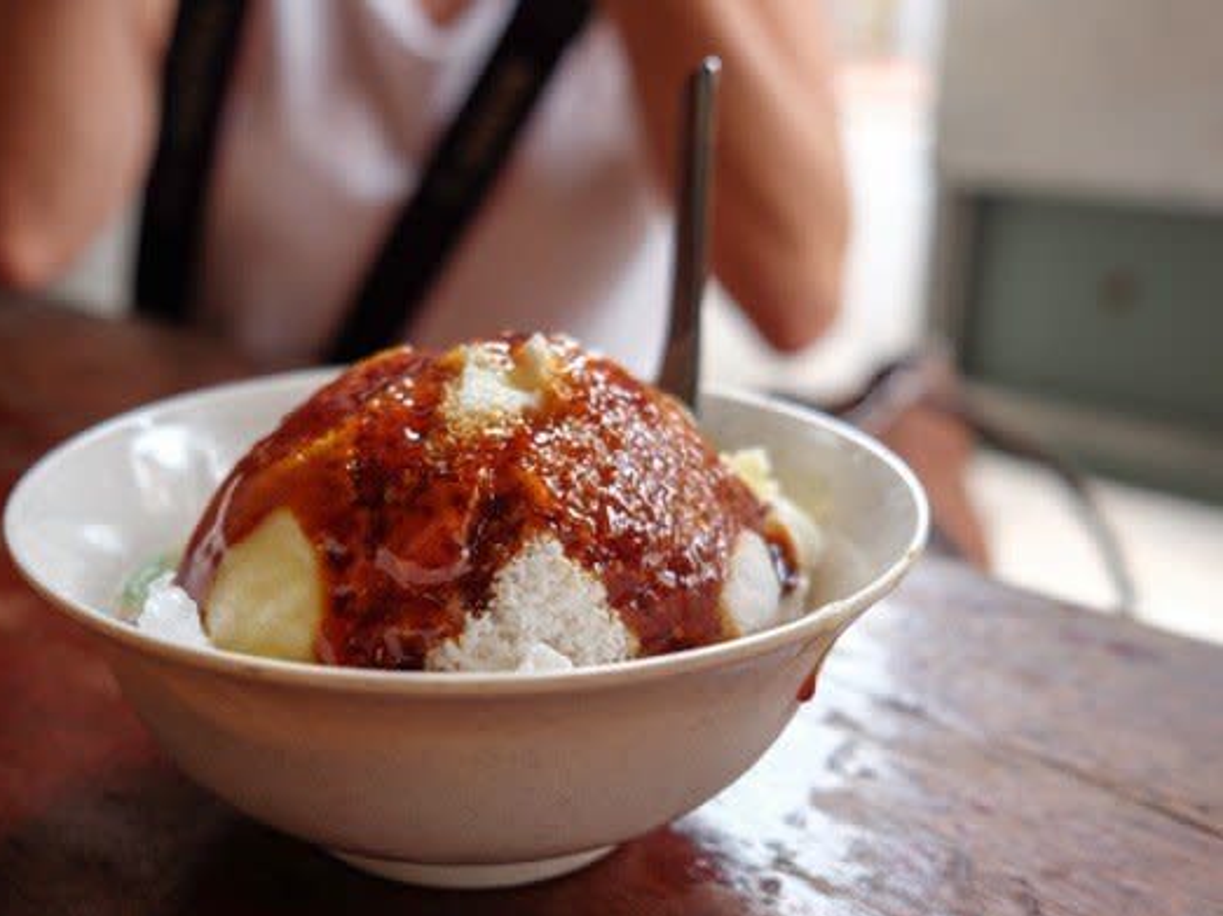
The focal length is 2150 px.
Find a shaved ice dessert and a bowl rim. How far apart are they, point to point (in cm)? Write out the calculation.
Shaved ice dessert: pixel (486, 523), depth ≈ 37.1 cm
Bowl rim: pixel (472, 682), depth ≈ 32.9 cm
Offset across the image ≈ 2.4 cm
Depth offset = 37.1 - 32.9 = 4.2 cm
Straight-line distance = √(offset across the image² + depth offset²) = √(2.4² + 4.2²) = 4.8 cm
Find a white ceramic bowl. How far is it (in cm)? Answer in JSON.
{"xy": [448, 732], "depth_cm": 34.0}
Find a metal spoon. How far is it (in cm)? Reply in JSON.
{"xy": [692, 235], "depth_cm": 45.3}
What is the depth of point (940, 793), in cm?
42.4
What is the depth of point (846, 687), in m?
0.466
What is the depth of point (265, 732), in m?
0.354
